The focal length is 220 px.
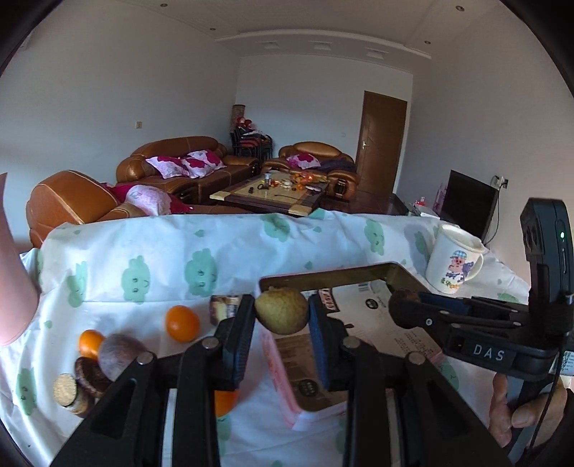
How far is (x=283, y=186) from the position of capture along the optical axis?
6.546ft

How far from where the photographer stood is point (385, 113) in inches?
133.97

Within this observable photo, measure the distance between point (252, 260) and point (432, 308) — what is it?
0.223 m

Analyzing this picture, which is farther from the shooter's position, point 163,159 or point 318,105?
point 318,105

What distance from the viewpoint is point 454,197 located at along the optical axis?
155.2 cm

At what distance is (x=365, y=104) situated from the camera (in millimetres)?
3423

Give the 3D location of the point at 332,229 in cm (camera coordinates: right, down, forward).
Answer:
(8.0, -2.6, 33.5)

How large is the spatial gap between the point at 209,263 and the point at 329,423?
22.8 centimetres

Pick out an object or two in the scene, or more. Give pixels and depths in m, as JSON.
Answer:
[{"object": "paper-lined tin tray", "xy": [323, 278], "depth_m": 0.258}, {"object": "small yellow-green fruit", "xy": [280, 305], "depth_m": 0.105}, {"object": "purple-brown fruit", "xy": [120, 356], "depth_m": 0.122}]

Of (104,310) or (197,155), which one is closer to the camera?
(104,310)

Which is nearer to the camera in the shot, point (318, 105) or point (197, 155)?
point (197, 155)

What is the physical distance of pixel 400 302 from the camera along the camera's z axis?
0.156 metres

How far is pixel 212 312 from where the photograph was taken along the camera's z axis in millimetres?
205

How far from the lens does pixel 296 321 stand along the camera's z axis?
10.5 cm

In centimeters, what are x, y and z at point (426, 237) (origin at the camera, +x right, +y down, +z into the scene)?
(30.8, -1.8, 39.2)

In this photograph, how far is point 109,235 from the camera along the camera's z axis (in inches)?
9.59

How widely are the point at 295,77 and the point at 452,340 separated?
479.3 cm

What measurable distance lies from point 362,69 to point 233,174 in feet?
11.135
